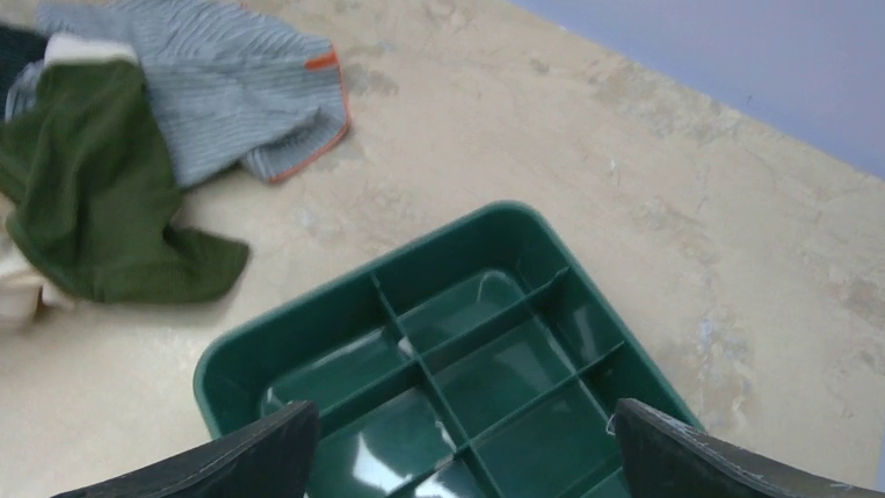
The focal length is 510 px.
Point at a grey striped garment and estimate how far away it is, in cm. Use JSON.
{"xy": [249, 109], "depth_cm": 42.1}
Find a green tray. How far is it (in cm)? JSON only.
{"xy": [462, 354], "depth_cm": 37.4}
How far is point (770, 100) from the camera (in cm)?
50.1
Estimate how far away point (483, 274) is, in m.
0.41
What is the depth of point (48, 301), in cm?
33.6
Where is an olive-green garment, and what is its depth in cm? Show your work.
Pixel: (82, 173)
Edges: (21, 249), (169, 160)
Size in pixels = √((169 - 21)² + (249 - 160)²) = 173 px
True size ≈ 11.2 cm
Distance from the camera = focal length × true size / size in pixels = 510 × 11.2 / 173 = 33.0 cm
